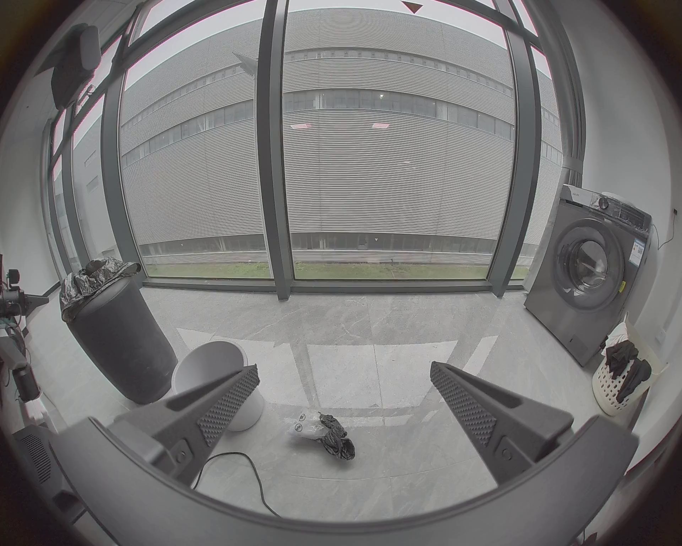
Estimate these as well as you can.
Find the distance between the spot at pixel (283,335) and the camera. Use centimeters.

47.0 centimeters

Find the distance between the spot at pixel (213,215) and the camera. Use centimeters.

55.5 centimeters

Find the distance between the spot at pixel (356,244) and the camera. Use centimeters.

56.0 centimeters

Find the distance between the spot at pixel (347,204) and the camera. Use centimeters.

51.0 centimeters

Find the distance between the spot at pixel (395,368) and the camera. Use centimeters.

37.7 centimeters

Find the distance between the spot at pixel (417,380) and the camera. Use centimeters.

34.6 centimeters

